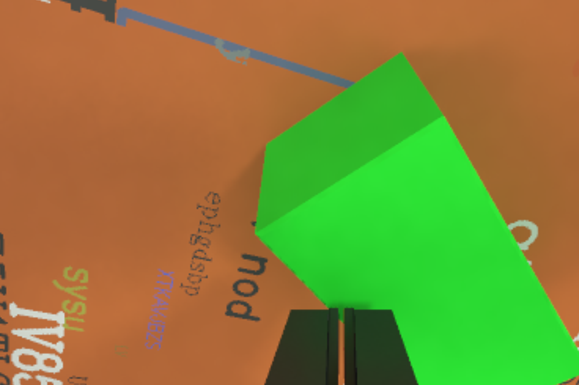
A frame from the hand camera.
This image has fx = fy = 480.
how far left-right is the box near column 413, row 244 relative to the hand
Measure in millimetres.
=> right: 14 millimetres
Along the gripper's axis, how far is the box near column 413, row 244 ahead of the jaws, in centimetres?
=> ~0.5 centimetres
